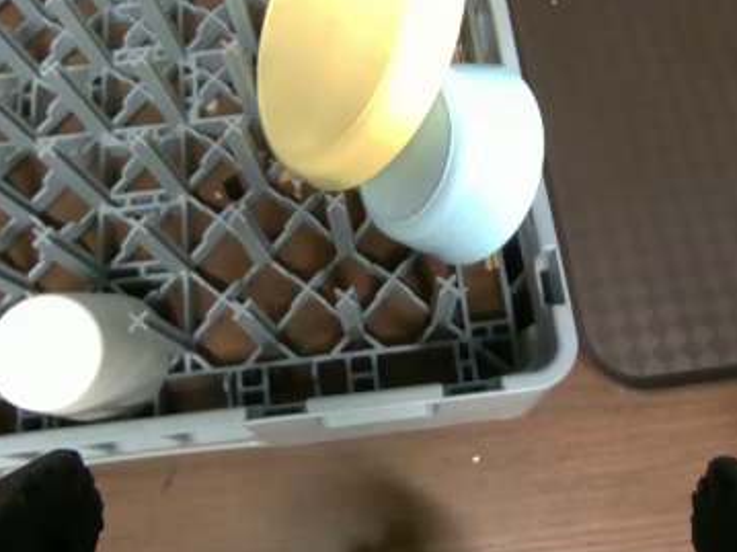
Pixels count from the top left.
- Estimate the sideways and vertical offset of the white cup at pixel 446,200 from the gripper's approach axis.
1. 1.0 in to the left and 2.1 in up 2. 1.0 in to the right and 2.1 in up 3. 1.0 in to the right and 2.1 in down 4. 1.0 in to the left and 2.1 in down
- 3
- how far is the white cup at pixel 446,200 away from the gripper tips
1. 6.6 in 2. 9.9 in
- 2
